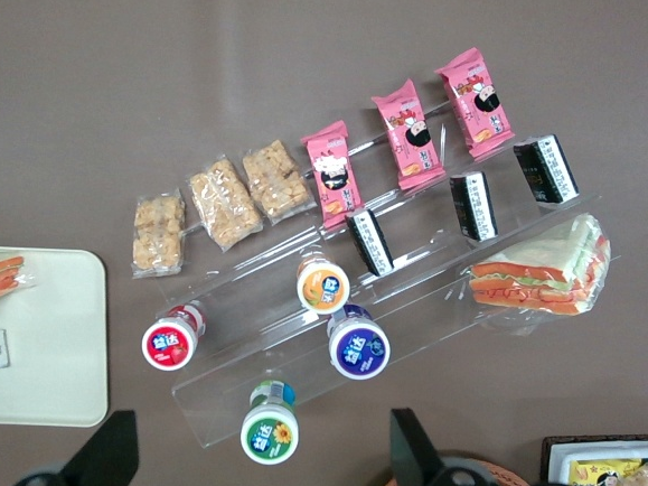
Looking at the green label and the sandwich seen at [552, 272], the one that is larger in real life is the sandwich.
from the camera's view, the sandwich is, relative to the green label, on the right.
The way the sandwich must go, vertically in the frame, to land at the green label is down.
